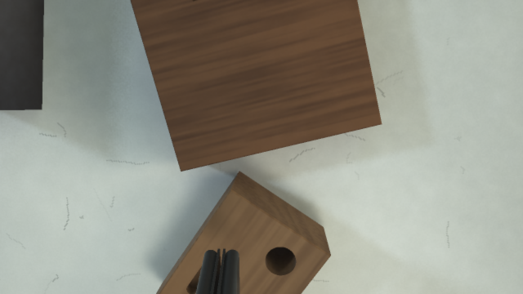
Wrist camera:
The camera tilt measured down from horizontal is 79 deg.
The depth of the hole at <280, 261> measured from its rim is 1.7cm.
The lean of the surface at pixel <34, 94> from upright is 30 deg.
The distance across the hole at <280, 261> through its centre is 1.2cm.
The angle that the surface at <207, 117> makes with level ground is 0 deg.
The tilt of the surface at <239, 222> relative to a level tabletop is 0 deg.
